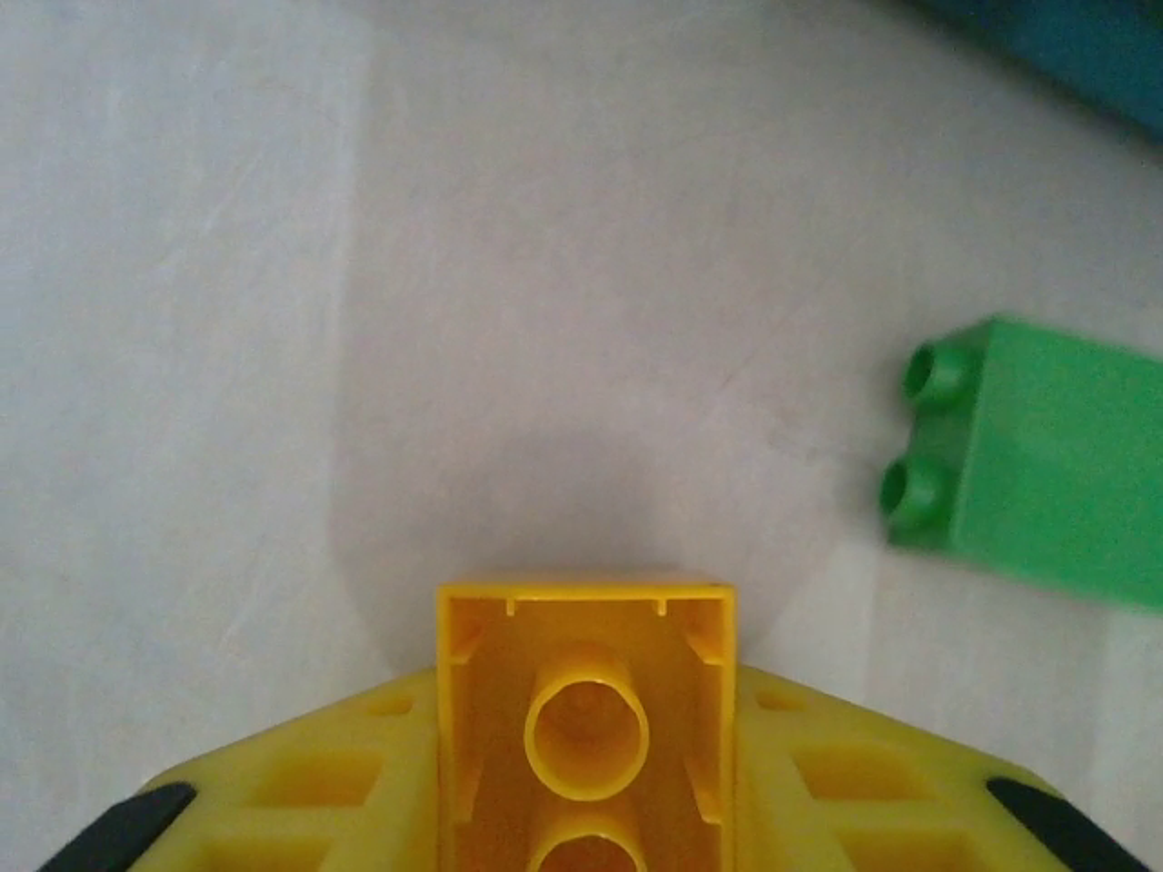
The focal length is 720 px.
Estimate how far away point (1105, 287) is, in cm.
10.6
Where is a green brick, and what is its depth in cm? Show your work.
Pixel: (1027, 476)
Opposite edges: (1015, 574), (1066, 334)
Span in the image = √((1066 - 1015)² + (574 - 334)²) = 245 px
True span ≈ 3.1 cm
Distance = focal length · true span / span in the image = 720 · 3.1 / 245 = 9.1 cm
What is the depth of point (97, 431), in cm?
9.9
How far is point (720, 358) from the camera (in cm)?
10.3
